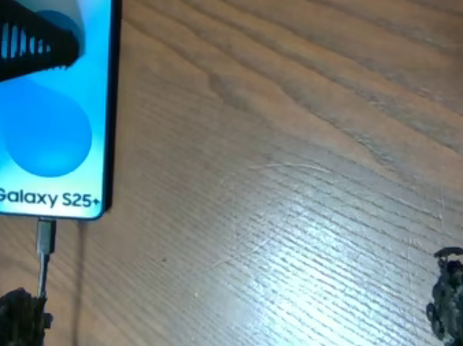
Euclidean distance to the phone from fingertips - 215 mm
